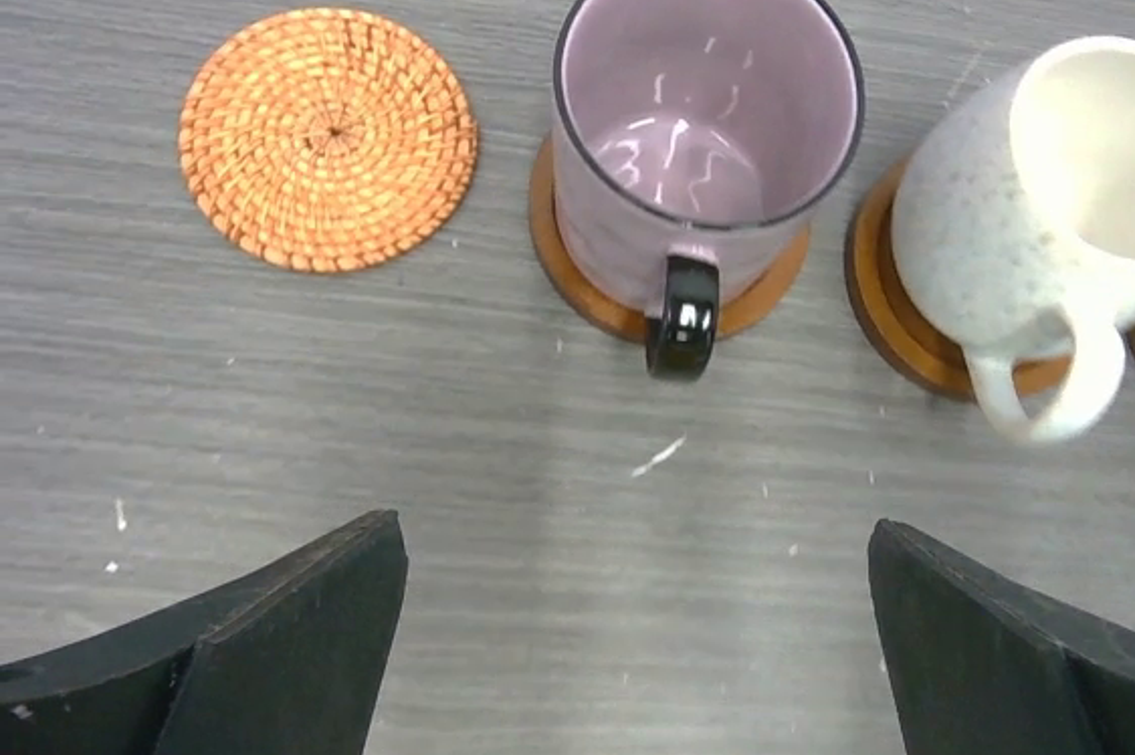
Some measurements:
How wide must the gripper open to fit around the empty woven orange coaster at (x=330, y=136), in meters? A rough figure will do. 0.11 meters.
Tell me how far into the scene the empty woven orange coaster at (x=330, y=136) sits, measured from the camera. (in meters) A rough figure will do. 0.29 meters.
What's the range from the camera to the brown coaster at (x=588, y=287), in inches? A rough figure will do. 11 inches.
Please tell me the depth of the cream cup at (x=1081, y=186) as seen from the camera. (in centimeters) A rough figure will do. 27 centimeters.
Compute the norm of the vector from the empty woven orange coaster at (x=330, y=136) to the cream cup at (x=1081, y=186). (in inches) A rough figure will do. 11 inches.
